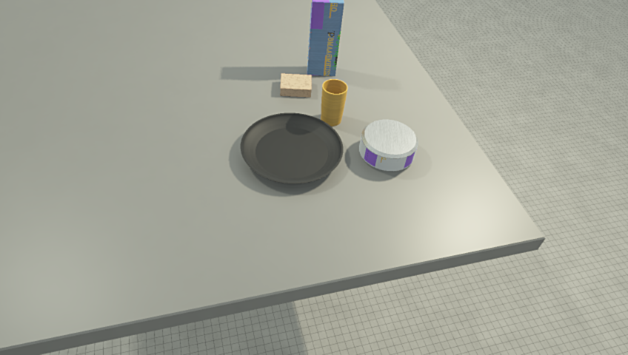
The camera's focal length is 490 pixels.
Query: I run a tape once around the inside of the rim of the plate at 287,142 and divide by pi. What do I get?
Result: 147 millimeters
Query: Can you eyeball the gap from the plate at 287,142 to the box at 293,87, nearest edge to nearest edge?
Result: 62 millimeters
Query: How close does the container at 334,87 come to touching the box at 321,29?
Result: 101 millimeters
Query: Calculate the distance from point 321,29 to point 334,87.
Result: 112 millimeters
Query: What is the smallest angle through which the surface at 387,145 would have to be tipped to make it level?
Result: 0°
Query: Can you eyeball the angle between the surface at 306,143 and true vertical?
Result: 90°
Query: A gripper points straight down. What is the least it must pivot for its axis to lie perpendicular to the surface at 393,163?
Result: 90°
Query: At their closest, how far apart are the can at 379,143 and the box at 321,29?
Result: 164 millimeters
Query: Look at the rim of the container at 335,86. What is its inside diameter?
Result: 36 millimeters
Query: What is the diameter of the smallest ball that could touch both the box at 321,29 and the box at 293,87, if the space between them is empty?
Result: 22 millimeters
